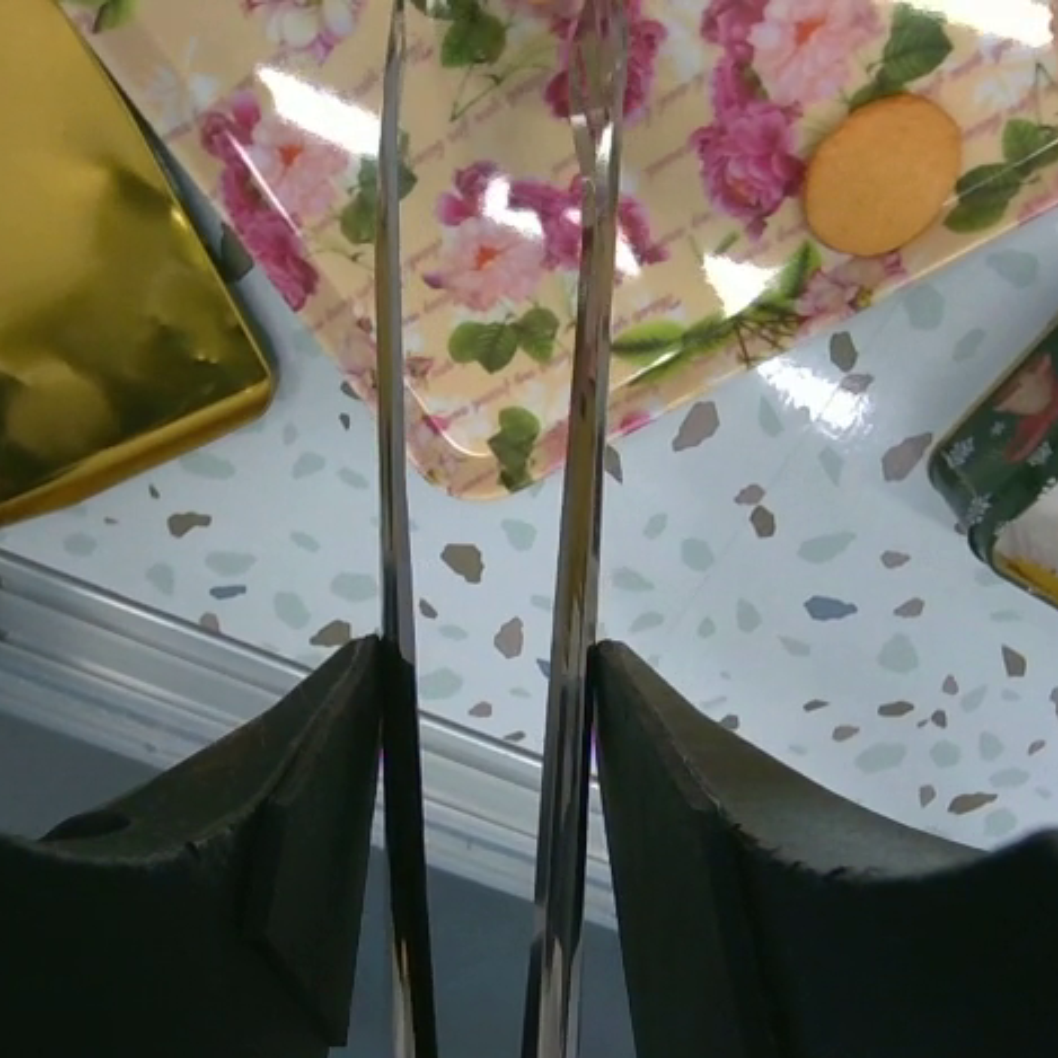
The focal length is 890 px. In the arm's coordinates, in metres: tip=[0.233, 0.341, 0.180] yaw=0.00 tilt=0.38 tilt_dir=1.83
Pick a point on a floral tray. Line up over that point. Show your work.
Floral tray: at (260, 89)
Going straight down, the gripper lands at: (543, 363)
Gap right in the picture ≈ -0.084 m
Gap up in the picture ≈ 0.082 m
Picture right, in the arm's axes = (cos(yaw), sin(yaw)) = (cos(0.00), sin(0.00)) = (1.000, 0.000)
Picture up, in the arm's axes = (-sin(yaw), cos(yaw)) = (0.000, 1.000)
Move = gap right · picture right + gap up · picture up = -0.084 · (1.000, 0.000) + 0.082 · (0.000, 1.000) = (-0.084, 0.082) m
New position = tip + move = (0.233, 0.341) + (-0.084, 0.082) = (0.149, 0.423) m
Distance to move = √((-0.084)² + 0.082²) = 0.117 m
Lined up already (within 0.02 m)? 0.117 ≥ 0.02, so no
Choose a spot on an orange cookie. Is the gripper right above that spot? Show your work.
Orange cookie: at (880, 179)
Going straight down, the gripper lands at: (543, 363)
Gap right in the picture ≈ 0.094 m
Gap up in the picture ≈ 0.060 m
Picture right, in the arm's axes = (cos(yaw), sin(yaw)) = (cos(0.00), sin(0.00)) = (1.000, 0.000)
Picture up, in the arm's axes = (-sin(yaw), cos(yaw)) = (0.000, 1.000)
Move = gap right · picture right + gap up · picture up = 0.094 · (1.000, 0.000) + 0.060 · (0.000, 1.000) = (0.094, 0.060) m
New position = tip + move = (0.233, 0.341) + (0.094, 0.060) = (0.327, 0.401) m
Distance to move = √(0.094² + 0.060²) = 0.112 m
Lined up (within 0.02 m)? 0.112 ≥ 0.02, so no
